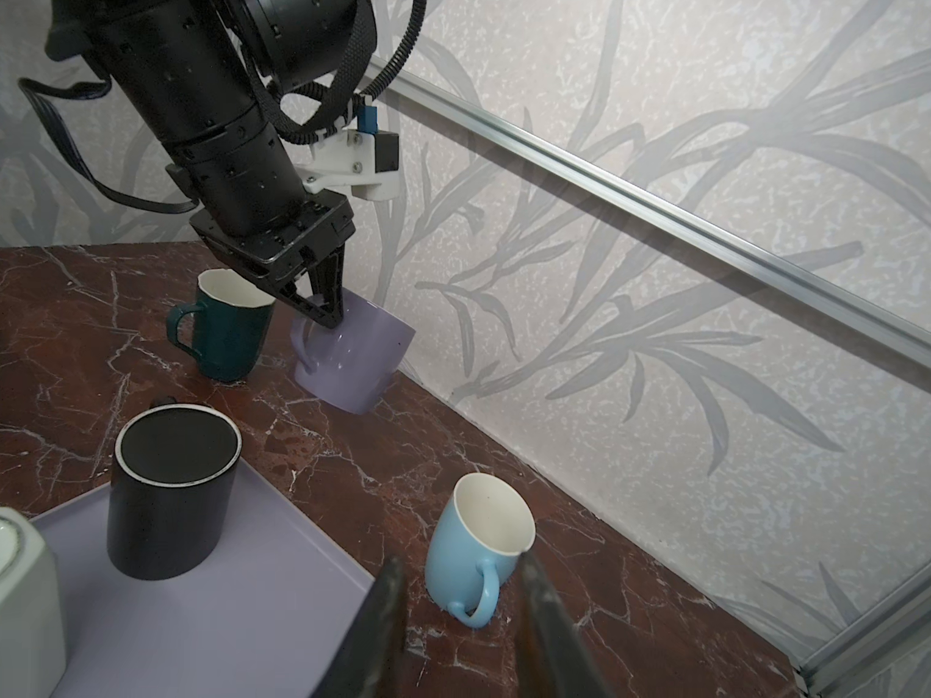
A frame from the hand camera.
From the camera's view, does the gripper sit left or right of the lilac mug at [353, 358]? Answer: right
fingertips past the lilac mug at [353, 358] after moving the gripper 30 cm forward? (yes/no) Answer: Yes
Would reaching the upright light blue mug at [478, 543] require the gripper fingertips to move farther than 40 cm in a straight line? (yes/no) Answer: No
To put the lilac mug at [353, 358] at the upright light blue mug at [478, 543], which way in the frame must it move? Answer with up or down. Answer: down
